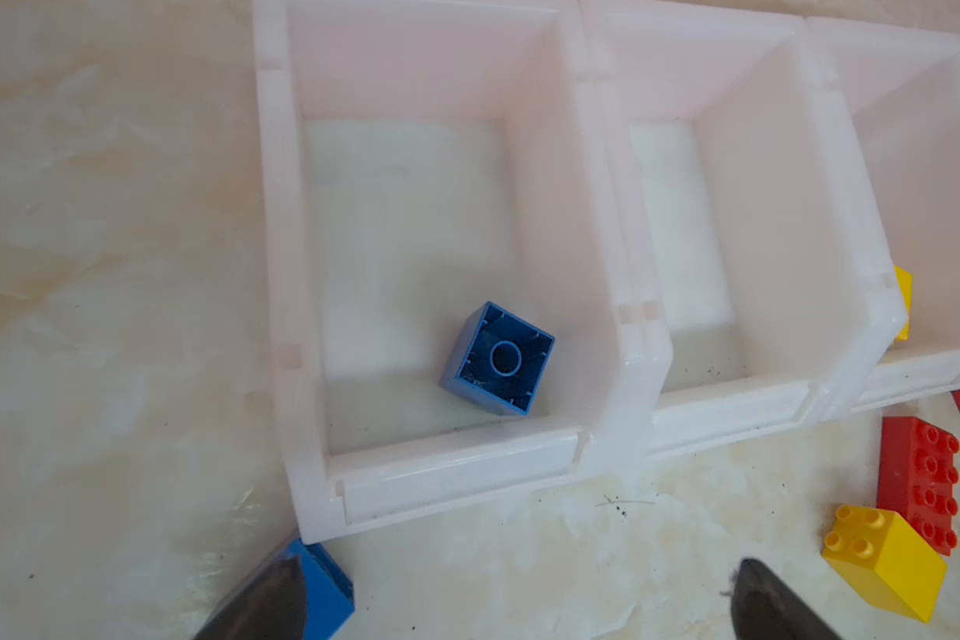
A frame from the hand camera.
If x runs from the photo's left edge rightward, is the yellow lego at (878, 553)'s x minus the dark blue lego at (500, 356)'s x negative?
Answer: no
If this photo were rotated 90 degrees counterclockwise, would the yellow lego at (878, 553) end up above or below the dark blue lego at (500, 356)?
Answer: above
If the photo is rotated 90 degrees clockwise, which ends up farther left: the yellow lego at (878, 553) or the dark blue lego at (500, 356)?
Answer: the yellow lego
Sweeping your gaze up the frame from its lower edge, which would you notice first, the dark blue lego at (500, 356) or the yellow lego at (878, 553)?
Answer: the yellow lego
